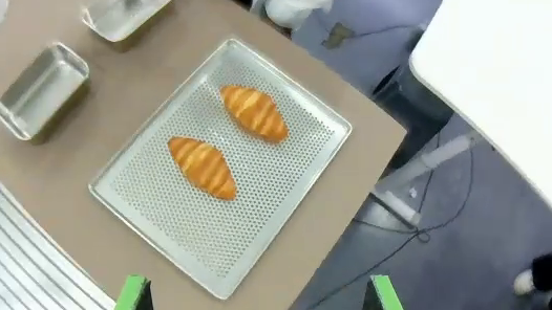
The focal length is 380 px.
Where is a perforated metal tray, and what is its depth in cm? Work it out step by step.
Pixel: (214, 238)
Edges: (157, 110), (288, 215)
Size in pixels = sqrt((288 - 157)^2 + (215 - 110)^2) = 168 px
Real size: about 30.5 cm
Depth = focal length * real size / size in pixels = 380 * 30.5 / 168 = 69.0 cm
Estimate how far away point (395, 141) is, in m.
0.735
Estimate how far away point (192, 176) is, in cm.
62.2
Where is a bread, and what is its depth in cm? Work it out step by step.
Pixel: (203, 167)
Edges: (175, 137), (235, 196)
Size in pixels = sqrt((235 - 175)^2 + (196 - 137)^2) = 84 px
Real size: about 14.4 cm
Depth = focal length * real size / size in pixels = 380 * 14.4 / 84 = 65.1 cm
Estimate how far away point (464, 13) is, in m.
0.871
